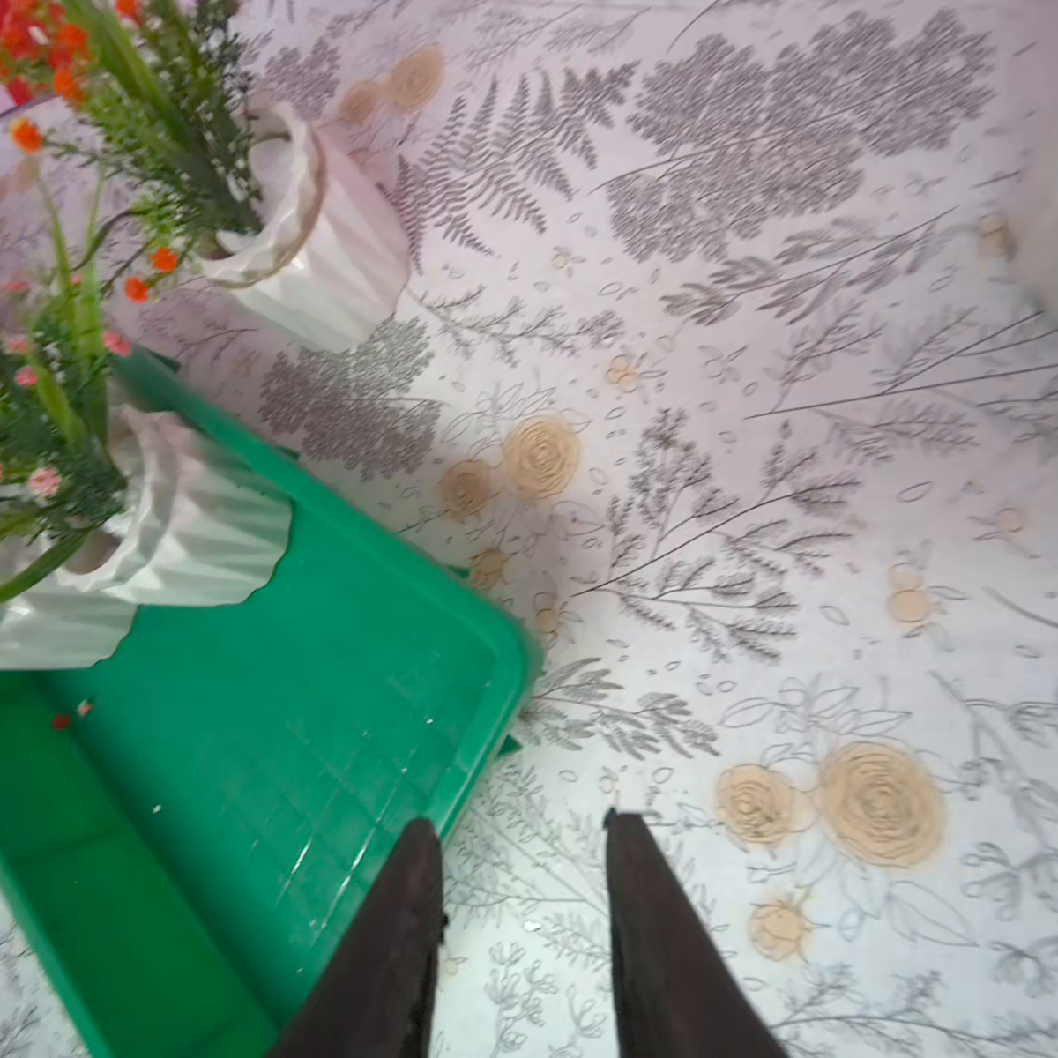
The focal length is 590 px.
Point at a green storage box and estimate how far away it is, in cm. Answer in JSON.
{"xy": [185, 831], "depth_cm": 32.9}
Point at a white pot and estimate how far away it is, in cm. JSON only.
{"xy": [320, 273], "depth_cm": 28.6}
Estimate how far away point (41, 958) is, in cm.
27.1
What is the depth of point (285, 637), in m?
0.325
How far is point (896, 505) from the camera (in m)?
0.222
